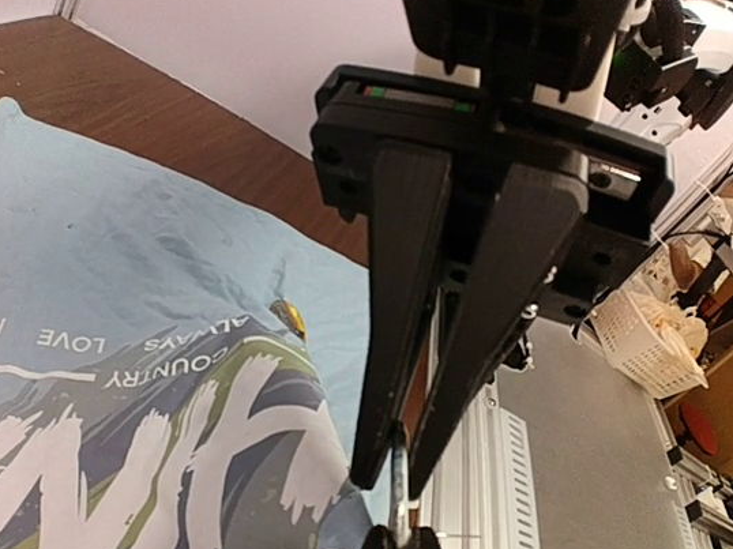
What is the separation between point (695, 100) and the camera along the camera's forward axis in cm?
32.3

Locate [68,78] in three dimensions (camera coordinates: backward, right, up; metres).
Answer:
(-0.435, -0.354, 0.237)

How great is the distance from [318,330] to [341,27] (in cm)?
43.0

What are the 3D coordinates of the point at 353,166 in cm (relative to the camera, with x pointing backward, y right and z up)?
(-12.1, -0.4, 2.9)

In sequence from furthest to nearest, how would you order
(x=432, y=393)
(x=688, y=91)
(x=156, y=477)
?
1. (x=688, y=91)
2. (x=156, y=477)
3. (x=432, y=393)

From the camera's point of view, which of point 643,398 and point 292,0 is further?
point 643,398

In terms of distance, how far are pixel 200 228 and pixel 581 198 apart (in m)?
0.35

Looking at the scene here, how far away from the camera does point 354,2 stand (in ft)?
1.80

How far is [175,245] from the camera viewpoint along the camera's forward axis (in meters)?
0.35

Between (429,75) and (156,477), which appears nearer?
(429,75)

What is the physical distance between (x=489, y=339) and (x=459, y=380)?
1.1cm

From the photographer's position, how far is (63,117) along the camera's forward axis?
1.260ft

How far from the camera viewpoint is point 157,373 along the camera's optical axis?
26.4 cm

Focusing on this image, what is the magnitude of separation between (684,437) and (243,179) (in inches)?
94.55

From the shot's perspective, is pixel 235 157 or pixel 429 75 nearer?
pixel 429 75

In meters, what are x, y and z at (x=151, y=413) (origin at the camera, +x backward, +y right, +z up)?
(-0.246, -0.130, -0.081)

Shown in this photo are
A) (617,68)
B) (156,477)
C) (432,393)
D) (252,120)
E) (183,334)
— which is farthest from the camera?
(252,120)

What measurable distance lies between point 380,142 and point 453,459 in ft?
1.03

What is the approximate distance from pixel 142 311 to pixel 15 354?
0.312 ft

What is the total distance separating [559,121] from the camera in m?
0.11

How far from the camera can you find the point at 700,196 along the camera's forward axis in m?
0.58

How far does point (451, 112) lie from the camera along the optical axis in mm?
109

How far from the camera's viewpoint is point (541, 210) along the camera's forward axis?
0.311 feet
